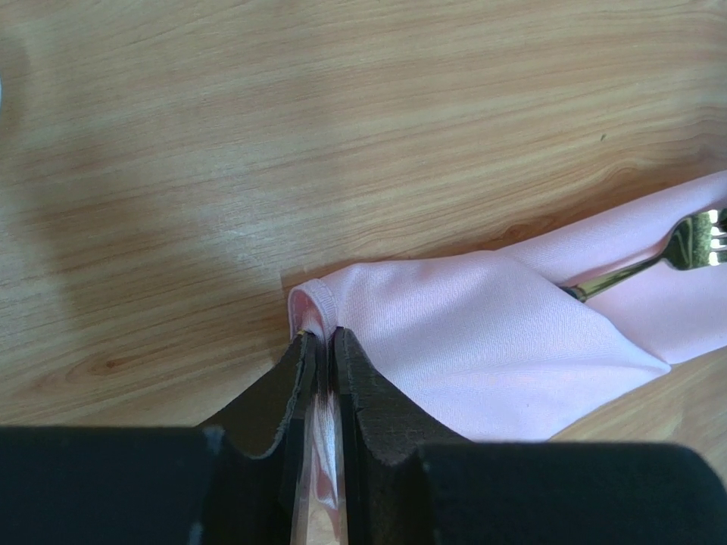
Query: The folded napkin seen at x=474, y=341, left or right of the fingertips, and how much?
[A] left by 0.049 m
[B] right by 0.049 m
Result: B
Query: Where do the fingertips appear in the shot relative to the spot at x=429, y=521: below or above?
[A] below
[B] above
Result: B
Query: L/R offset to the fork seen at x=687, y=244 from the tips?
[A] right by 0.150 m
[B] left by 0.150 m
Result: A
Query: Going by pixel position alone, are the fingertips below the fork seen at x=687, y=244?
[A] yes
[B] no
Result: A
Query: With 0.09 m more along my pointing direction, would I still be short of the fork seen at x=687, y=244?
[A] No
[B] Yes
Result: A
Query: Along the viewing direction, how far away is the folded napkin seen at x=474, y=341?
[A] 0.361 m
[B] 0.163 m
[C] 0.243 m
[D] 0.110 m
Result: B
